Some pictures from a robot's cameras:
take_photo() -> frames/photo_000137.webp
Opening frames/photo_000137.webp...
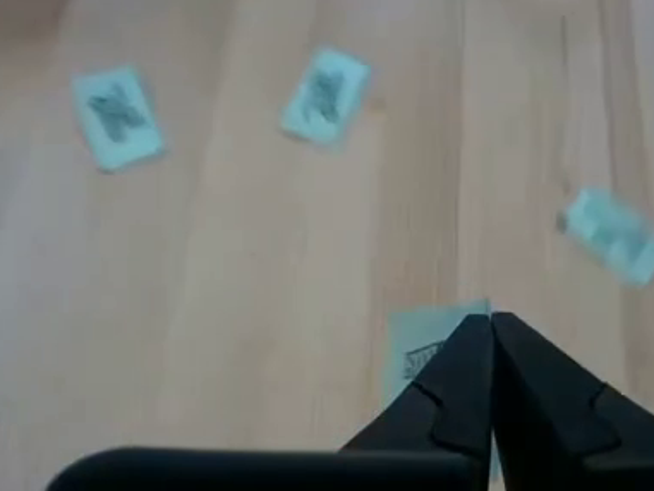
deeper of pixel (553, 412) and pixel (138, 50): pixel (138, 50)
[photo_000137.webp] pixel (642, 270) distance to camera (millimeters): 297
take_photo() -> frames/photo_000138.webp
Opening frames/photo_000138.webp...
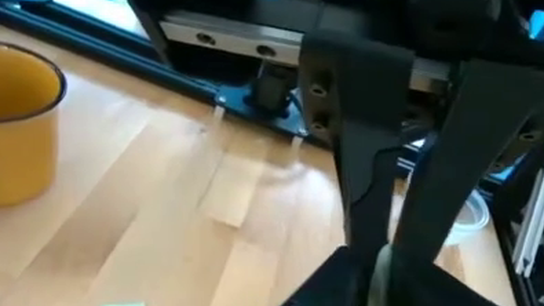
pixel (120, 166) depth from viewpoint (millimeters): 471
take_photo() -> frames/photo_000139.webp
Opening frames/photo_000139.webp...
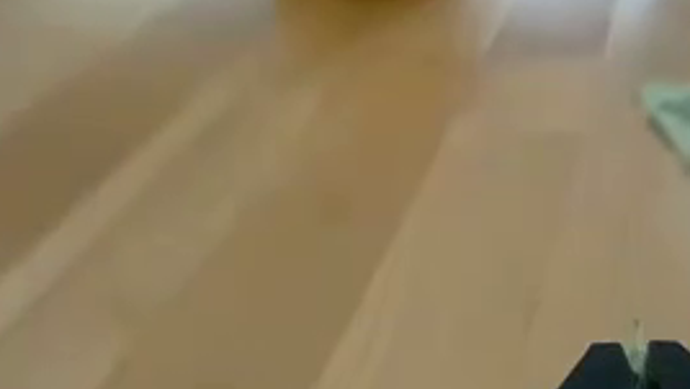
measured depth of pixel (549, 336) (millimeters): 218
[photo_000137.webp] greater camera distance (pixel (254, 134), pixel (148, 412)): pixel (254, 134)
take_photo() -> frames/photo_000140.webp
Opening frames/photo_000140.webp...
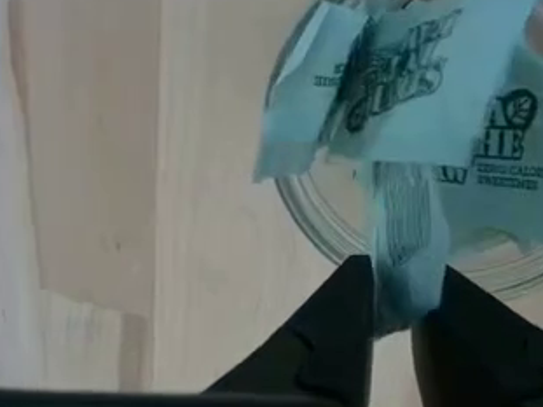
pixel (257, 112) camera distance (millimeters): 167
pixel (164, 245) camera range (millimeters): 196
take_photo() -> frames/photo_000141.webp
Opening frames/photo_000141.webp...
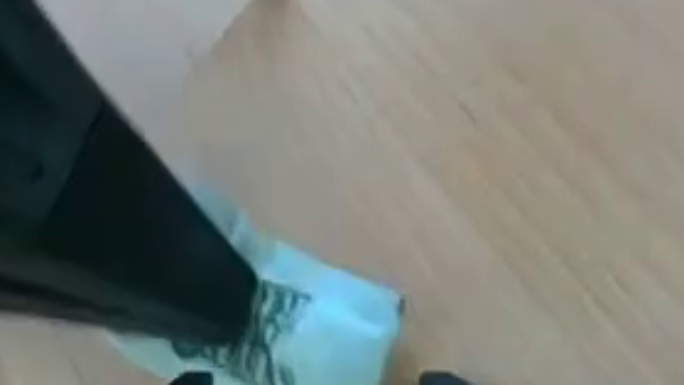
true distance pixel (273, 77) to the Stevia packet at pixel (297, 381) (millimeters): 48
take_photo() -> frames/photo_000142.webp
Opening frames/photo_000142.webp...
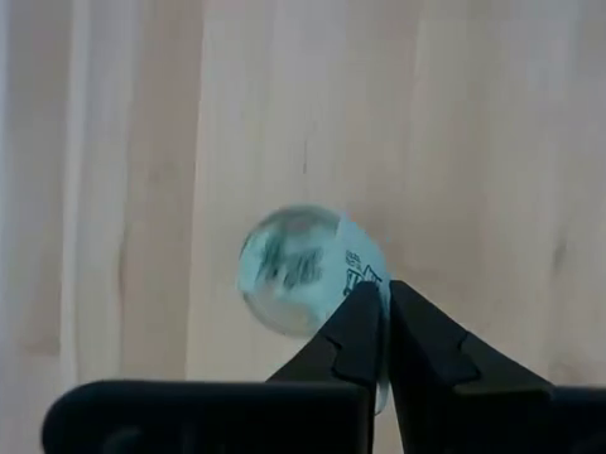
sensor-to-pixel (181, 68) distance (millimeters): 288
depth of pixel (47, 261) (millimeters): 303
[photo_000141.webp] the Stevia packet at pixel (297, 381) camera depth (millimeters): 115
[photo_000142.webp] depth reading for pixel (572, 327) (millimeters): 250
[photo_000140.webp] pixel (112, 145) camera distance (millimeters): 187
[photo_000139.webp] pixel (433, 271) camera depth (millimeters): 241
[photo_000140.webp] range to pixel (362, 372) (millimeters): 68
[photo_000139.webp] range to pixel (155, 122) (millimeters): 310
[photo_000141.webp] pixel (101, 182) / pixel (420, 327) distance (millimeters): 48
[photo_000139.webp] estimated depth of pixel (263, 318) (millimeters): 228
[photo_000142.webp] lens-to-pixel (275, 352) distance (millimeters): 278
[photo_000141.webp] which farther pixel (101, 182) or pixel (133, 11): pixel (133, 11)
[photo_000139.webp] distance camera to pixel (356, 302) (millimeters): 231
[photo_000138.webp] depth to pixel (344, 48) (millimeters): 129
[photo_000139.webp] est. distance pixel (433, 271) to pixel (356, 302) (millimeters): 25
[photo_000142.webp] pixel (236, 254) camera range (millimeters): 283
